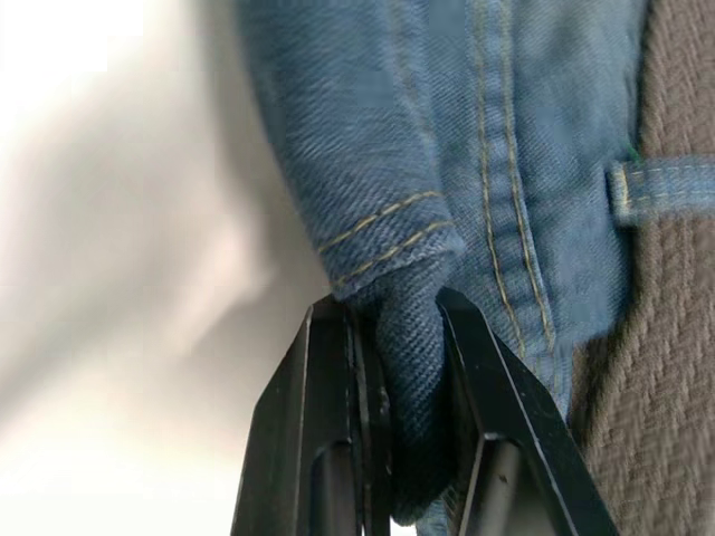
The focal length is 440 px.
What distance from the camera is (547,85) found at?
11.7 cm

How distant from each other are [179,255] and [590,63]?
0.414 feet

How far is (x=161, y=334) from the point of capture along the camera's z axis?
0.115m

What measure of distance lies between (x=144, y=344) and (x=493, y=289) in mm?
90

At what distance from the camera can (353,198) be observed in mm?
72

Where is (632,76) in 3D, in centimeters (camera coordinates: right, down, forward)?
(8.4, -5.7, 13.2)

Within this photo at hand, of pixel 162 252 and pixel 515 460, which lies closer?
pixel 515 460

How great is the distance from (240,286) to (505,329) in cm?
7.0

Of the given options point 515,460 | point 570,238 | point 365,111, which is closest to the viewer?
point 515,460

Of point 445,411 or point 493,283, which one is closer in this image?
point 445,411

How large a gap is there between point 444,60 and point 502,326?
65 mm

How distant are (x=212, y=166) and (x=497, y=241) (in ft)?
0.253

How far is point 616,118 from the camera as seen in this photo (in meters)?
0.126

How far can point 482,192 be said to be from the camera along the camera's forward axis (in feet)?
0.349

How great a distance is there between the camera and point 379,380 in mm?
66

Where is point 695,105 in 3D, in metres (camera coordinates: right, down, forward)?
(0.105, -0.049, 0.134)

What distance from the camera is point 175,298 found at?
0.116 m

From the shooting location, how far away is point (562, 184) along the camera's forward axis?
11.3 centimetres

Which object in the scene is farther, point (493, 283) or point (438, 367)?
point (493, 283)

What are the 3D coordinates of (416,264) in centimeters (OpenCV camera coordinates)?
(0.9, 0.0, 7.0)

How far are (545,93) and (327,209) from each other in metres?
0.079

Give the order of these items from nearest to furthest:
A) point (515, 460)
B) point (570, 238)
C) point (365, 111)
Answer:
1. point (515, 460)
2. point (365, 111)
3. point (570, 238)

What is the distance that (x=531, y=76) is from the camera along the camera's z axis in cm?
11.5
